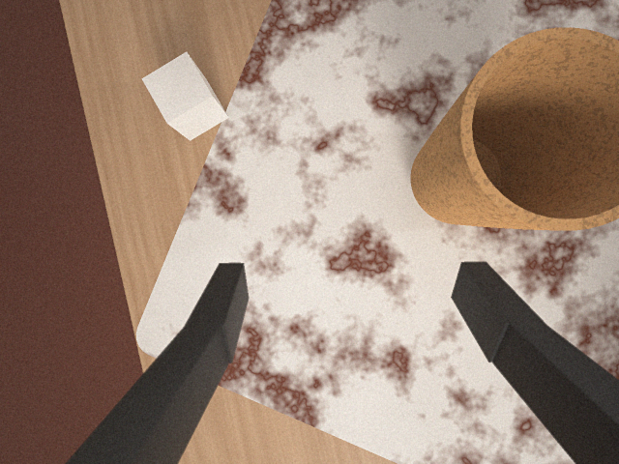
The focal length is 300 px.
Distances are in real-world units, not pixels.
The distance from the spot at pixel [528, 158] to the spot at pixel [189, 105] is 23.6 cm.
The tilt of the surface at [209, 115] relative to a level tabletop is 90 degrees.
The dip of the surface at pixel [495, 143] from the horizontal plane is 85 degrees.
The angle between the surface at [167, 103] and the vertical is 90 degrees.
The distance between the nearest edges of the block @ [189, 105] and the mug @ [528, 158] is 14.9 cm.
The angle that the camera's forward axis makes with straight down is 3 degrees.
